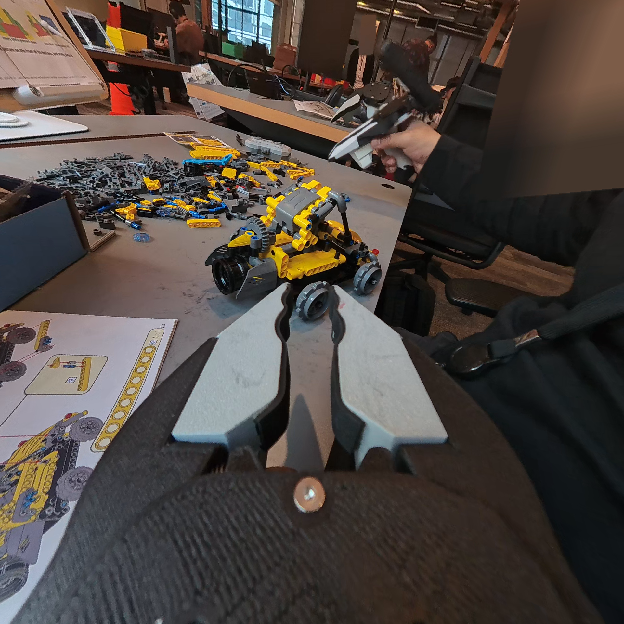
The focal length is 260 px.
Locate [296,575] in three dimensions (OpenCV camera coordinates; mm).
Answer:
(-2, 41, 41)

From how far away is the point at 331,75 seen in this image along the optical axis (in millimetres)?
1378

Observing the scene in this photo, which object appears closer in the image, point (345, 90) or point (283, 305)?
point (283, 305)

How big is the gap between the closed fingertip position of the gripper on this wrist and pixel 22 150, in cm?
54.5

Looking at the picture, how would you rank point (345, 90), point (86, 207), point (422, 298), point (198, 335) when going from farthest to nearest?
point (345, 90) > point (422, 298) > point (86, 207) > point (198, 335)

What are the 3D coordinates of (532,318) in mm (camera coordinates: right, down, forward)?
(195, 6, 232)

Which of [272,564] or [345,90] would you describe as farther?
[345,90]

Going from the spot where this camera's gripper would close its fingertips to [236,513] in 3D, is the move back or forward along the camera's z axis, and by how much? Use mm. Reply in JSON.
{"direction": "back", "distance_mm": 105}

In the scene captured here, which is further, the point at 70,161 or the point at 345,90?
the point at 345,90

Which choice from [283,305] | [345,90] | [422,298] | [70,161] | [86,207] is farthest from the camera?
[345,90]

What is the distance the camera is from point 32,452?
0.126 m

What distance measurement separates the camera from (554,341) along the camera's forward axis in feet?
0.637

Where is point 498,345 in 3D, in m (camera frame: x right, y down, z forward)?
(0.153, 0.028, 0.215)

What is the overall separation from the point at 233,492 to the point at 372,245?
1.266 ft

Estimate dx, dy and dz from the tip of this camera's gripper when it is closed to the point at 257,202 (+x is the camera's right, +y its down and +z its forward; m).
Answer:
(-0.088, -0.165, 0.277)

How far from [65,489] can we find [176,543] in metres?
0.122

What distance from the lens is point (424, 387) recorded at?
0.076m

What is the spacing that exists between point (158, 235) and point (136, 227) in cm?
2.3

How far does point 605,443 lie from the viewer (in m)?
0.145

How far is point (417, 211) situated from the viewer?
1.217m

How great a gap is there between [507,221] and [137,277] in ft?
1.704

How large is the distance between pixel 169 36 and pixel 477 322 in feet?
8.975

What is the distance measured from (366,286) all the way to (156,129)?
69.8 cm

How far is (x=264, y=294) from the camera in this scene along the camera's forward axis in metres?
0.257

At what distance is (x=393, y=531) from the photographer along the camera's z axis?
0.148ft

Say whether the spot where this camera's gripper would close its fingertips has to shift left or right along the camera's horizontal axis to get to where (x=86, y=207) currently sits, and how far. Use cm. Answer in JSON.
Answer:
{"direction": "left", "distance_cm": 25.8}

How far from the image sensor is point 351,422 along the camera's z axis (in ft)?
0.228
